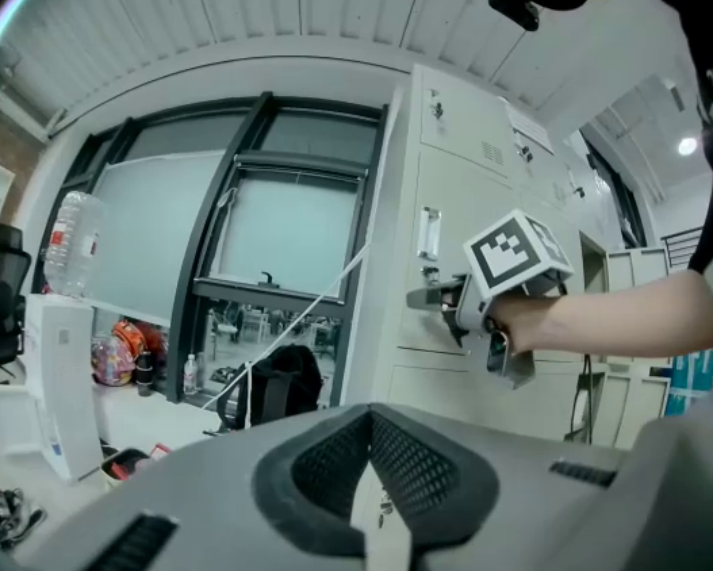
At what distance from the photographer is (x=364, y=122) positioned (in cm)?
140.0

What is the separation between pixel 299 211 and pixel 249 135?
73.4 centimetres

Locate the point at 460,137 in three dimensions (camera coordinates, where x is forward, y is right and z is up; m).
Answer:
(0.434, 0.261, 0.389)

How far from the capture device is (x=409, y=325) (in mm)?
334

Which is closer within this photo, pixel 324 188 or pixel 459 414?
pixel 459 414

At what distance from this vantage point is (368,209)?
112.5cm

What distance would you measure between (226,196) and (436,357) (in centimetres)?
133.9

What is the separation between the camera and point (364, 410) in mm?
93

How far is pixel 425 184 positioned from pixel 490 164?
229 millimetres

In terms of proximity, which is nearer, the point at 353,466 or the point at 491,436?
the point at 491,436

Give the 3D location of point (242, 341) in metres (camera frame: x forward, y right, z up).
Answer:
(1.068, -0.658, -0.313)

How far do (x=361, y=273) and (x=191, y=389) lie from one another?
1.14 metres

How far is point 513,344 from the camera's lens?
0.17 meters

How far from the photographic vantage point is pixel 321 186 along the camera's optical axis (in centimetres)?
121.3

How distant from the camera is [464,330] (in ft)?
0.70

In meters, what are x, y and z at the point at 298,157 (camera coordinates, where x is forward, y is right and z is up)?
(1.134, -0.356, 0.783)

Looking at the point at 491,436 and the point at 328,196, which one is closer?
the point at 491,436

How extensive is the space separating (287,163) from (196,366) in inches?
51.00

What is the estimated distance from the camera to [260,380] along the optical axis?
0.66 meters

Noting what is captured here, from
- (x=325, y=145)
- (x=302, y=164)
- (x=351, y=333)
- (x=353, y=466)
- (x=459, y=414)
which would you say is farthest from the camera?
(x=325, y=145)

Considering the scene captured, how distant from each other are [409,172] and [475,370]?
416 millimetres

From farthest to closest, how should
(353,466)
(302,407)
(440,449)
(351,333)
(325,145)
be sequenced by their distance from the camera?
(325,145), (351,333), (302,407), (353,466), (440,449)

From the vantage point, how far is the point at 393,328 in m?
0.33
